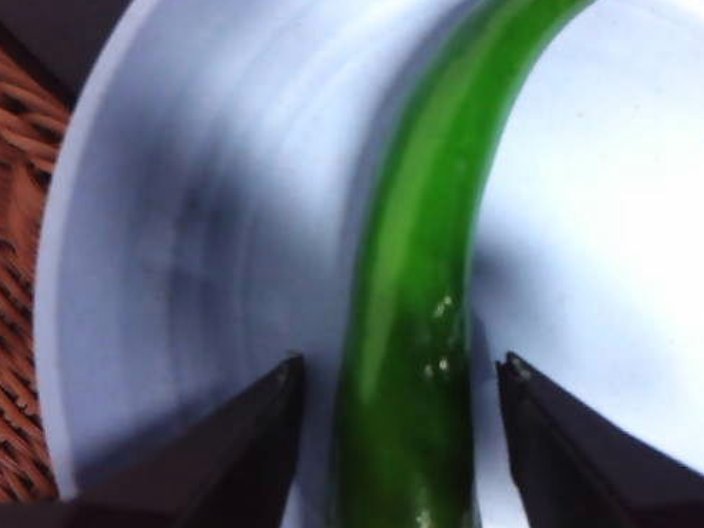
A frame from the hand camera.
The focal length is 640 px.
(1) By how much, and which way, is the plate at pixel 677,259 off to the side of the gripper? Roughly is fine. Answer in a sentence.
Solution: The horizontal offset in the image from the tool tip to the plate at pixel 677,259 is 7 cm right.
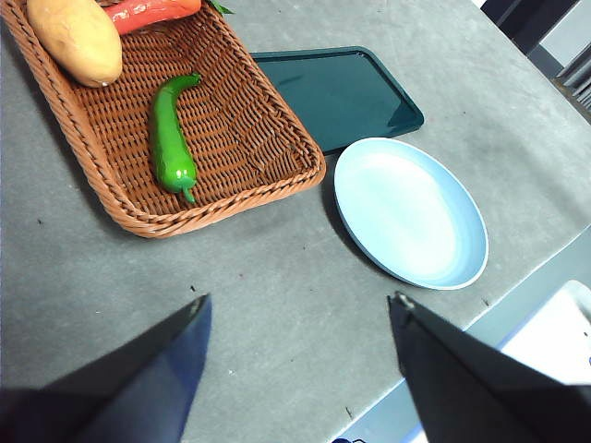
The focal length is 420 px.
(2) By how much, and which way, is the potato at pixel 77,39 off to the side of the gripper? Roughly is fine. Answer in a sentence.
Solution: The horizontal offset in the image from the tool tip to the potato at pixel 77,39 is 18 cm left.
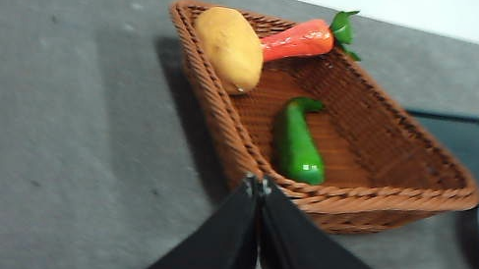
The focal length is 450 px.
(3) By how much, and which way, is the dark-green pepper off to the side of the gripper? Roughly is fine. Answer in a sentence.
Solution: The horizontal offset in the image from the tool tip to the dark-green pepper is 3 cm right.
